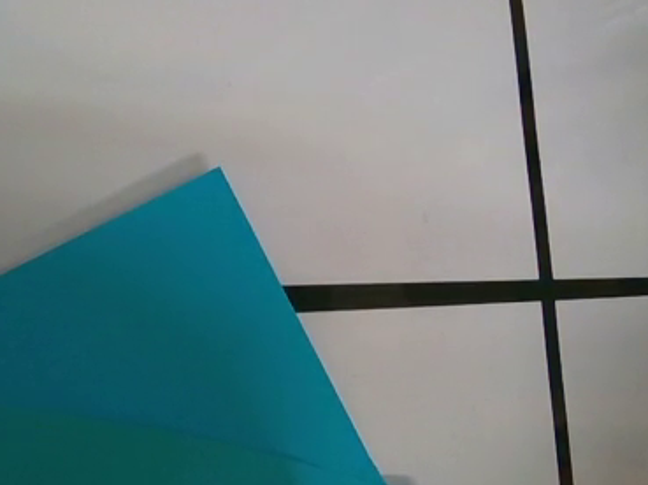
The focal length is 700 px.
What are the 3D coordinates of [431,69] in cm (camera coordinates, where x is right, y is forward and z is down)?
(1.8, 12.3, -3.0)

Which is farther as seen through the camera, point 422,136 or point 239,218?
point 422,136

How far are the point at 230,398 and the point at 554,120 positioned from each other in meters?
0.089

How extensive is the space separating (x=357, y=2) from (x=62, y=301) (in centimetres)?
6.8

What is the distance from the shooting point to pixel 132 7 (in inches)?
3.70

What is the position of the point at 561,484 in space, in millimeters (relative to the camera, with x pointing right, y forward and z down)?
(44, 125, 44)

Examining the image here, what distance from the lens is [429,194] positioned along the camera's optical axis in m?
0.118

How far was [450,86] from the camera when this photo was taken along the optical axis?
12.5 cm

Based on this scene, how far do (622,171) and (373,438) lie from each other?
0.085 meters

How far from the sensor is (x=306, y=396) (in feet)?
0.310

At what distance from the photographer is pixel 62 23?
88 millimetres

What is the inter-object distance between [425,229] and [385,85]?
0.96 inches

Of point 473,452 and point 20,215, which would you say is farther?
point 473,452

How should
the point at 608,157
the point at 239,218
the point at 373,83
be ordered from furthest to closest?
the point at 608,157, the point at 373,83, the point at 239,218

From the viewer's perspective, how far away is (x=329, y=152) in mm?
108

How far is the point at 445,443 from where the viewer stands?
4.36 inches

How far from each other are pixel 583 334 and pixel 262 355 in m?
0.073

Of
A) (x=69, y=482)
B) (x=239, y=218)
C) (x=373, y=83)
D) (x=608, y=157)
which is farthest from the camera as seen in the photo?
(x=608, y=157)

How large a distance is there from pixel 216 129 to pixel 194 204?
0.012m

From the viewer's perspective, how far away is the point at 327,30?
0.112m

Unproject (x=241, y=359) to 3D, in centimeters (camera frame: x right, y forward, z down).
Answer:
(-1.1, 9.0, 1.5)

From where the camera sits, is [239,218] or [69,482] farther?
[239,218]

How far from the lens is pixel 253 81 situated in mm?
102
